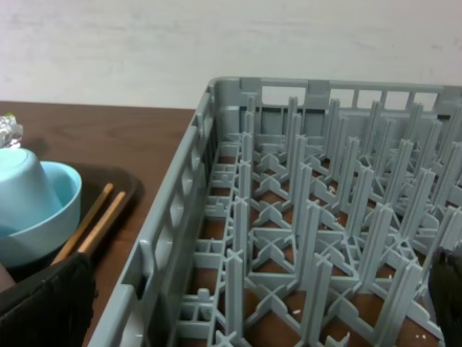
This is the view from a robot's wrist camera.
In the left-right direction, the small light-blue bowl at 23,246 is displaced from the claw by 19.3 centimetres left.
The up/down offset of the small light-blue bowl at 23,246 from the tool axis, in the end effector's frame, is 11.3 centimetres down.
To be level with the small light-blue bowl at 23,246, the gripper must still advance 15.0 centimetres.
